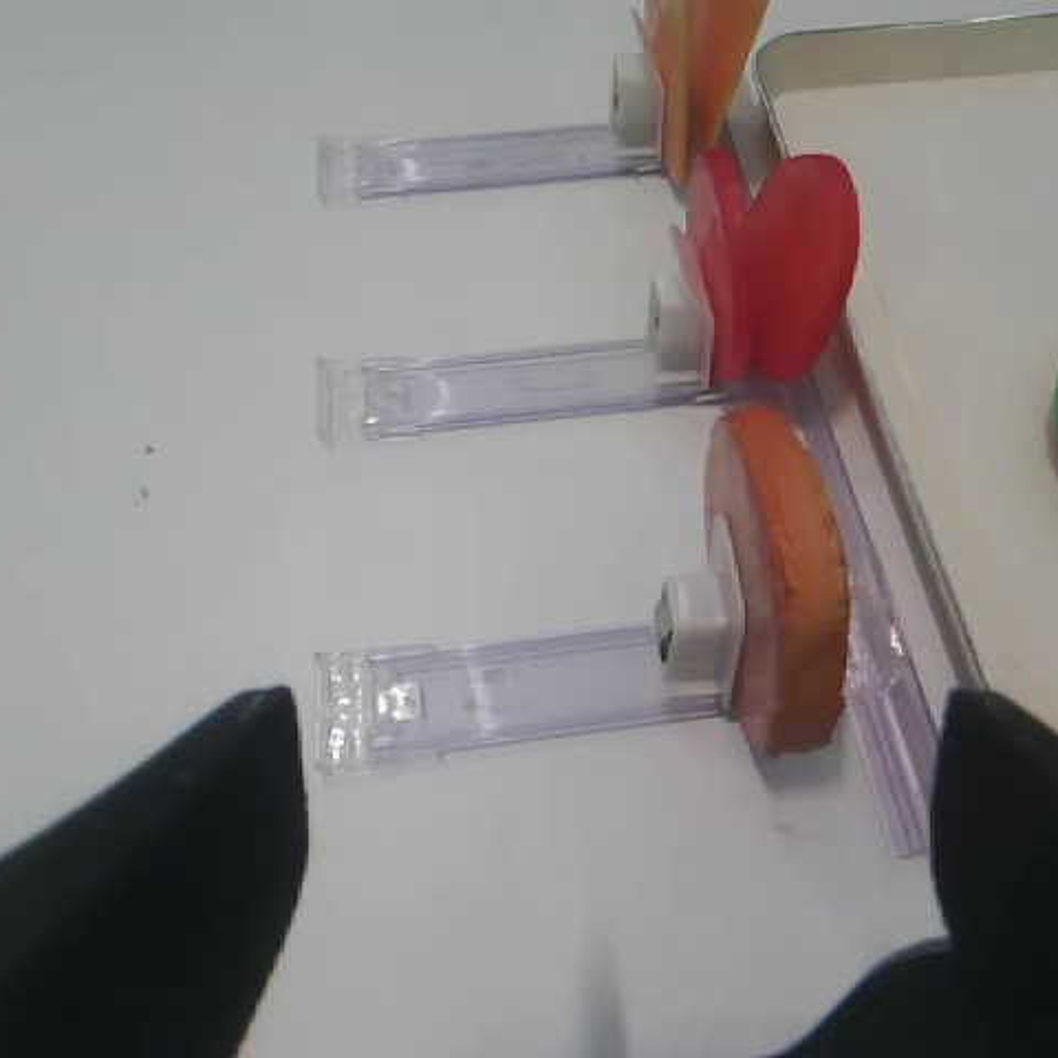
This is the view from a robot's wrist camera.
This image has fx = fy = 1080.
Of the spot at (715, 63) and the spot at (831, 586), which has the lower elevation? the spot at (715, 63)
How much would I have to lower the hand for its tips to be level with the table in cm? about 20.2 centimeters
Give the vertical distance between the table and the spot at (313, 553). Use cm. about 0.0 centimeters
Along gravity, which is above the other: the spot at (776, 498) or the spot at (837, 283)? the spot at (776, 498)
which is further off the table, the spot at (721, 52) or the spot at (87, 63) the spot at (721, 52)
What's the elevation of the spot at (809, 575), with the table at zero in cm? about 9.3 centimeters
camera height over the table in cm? about 31.6 centimeters
